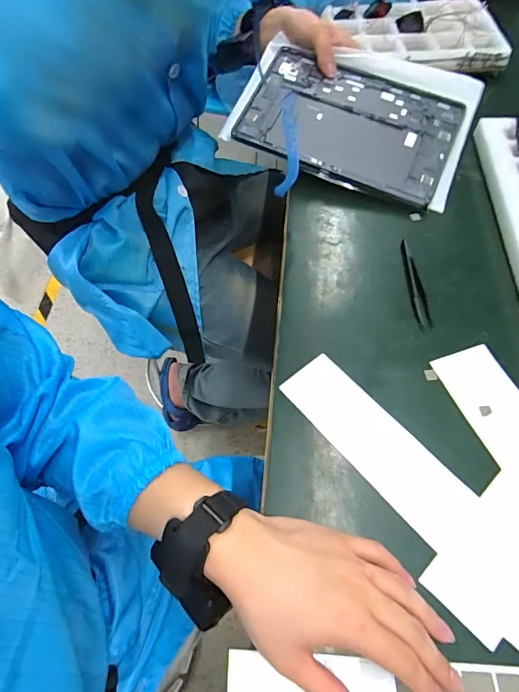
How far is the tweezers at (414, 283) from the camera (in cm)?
43.9
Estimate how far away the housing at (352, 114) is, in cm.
53.0
